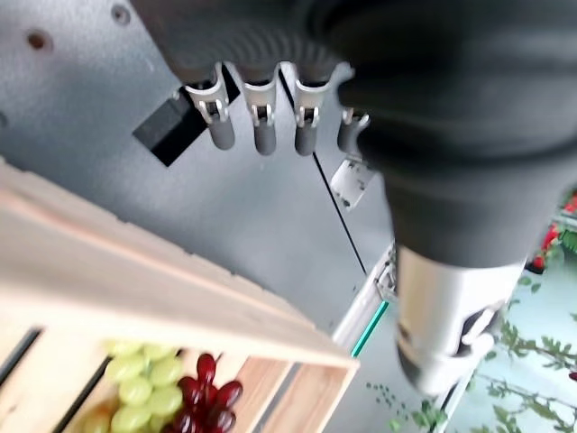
The point at x=434, y=218 and the point at x=273, y=371: which of them is farther from the lens? Format: JSON
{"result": "point at x=273, y=371"}
is the point at x=297, y=235 behind the point at x=117, y=165 depth-wise
Format: JSON
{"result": true}
How far into the scene is the point at x=52, y=159, counting from the camera in inches? Format: JSON
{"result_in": 6.3}
